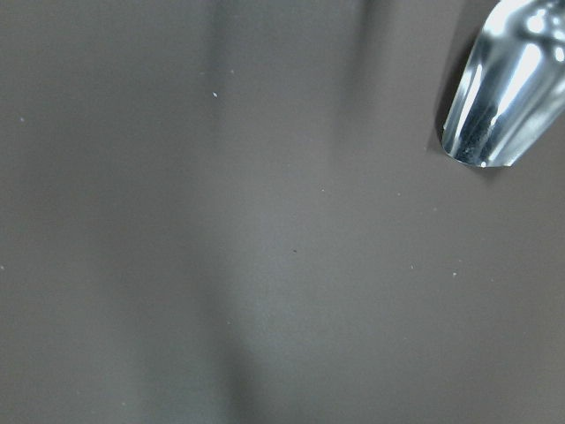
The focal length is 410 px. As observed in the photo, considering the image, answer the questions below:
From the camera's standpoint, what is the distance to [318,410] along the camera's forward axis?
14.95 inches

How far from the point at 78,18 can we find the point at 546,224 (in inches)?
17.15

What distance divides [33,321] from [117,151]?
0.533ft

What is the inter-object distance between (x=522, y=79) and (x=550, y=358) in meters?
0.265

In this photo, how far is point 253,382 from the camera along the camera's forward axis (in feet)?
1.215

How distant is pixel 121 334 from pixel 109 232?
3.54 inches

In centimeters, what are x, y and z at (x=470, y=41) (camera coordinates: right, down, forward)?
(15.8, -14.3, 34.4)

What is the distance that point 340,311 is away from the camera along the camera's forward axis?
368mm

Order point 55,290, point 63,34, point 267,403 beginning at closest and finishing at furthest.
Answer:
point 63,34
point 55,290
point 267,403

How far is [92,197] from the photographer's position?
336mm

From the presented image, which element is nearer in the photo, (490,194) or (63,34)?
(63,34)

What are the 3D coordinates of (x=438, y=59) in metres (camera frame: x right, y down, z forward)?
(0.130, -0.127, 0.344)

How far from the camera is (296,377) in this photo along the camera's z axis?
1.225 feet

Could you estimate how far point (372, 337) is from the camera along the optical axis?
14.74 inches

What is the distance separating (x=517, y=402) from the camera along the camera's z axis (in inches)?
15.63

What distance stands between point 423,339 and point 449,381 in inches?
2.03

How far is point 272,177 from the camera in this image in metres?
0.346

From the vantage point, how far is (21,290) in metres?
0.341

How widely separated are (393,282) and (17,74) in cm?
35.6

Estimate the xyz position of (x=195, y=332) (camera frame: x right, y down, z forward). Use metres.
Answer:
(-0.078, 0.107, 0.359)

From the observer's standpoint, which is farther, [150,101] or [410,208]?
[410,208]

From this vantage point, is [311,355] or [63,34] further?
[311,355]

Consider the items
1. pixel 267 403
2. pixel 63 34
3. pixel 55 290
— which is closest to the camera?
pixel 63 34
